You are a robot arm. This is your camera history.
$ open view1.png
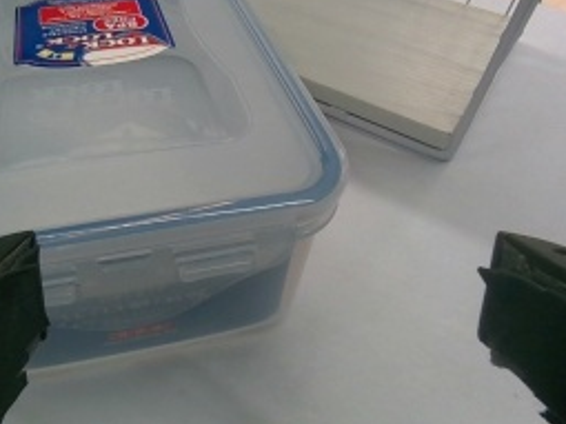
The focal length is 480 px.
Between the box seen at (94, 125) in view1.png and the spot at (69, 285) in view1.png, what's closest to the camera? the spot at (69, 285) in view1.png
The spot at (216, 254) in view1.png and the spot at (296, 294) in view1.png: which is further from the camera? the spot at (296, 294) in view1.png
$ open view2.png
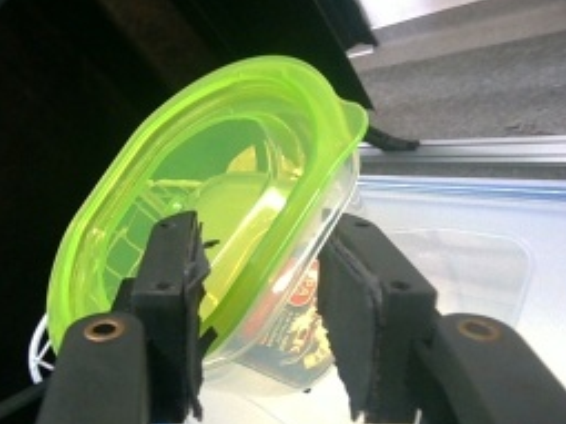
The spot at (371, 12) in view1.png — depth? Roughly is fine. 32 cm
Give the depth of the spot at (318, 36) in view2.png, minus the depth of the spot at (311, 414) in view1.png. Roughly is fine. 116 cm
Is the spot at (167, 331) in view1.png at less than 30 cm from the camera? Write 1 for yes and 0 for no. 1
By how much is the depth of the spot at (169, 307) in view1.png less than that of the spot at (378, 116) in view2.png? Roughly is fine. 151 cm
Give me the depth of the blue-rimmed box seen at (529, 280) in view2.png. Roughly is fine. 14 cm
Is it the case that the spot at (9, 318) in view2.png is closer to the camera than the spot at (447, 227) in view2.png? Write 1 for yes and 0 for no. 0
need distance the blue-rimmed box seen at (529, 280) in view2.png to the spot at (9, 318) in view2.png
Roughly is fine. 127 cm
